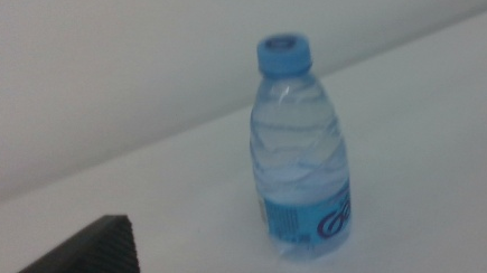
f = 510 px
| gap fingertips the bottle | 20.0 centimeters |
